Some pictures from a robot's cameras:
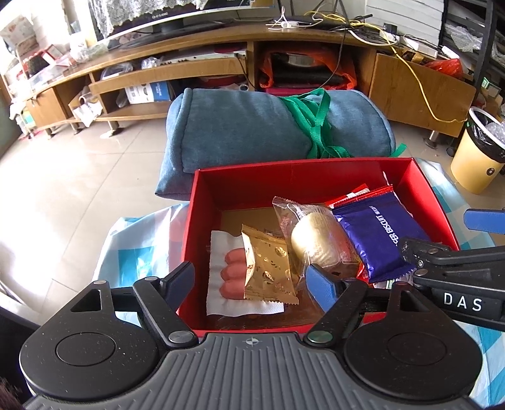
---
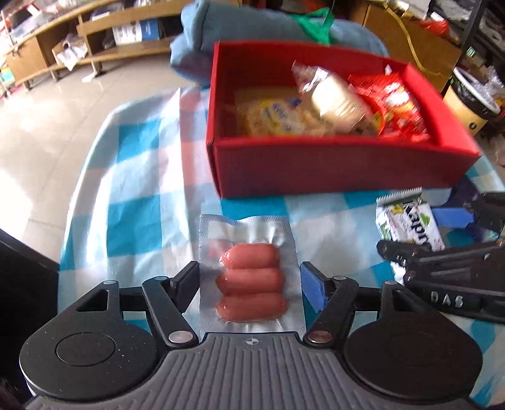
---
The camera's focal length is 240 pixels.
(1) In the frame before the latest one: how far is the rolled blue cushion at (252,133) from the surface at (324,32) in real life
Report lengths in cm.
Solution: 59.1 cm
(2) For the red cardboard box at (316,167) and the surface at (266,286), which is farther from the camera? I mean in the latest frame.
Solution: The red cardboard box at (316,167)
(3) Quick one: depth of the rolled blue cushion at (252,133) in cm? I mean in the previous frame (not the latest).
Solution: 29.5 cm
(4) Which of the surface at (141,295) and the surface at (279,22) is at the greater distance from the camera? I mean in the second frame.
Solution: The surface at (279,22)
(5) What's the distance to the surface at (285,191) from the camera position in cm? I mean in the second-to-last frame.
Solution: 29.7 cm
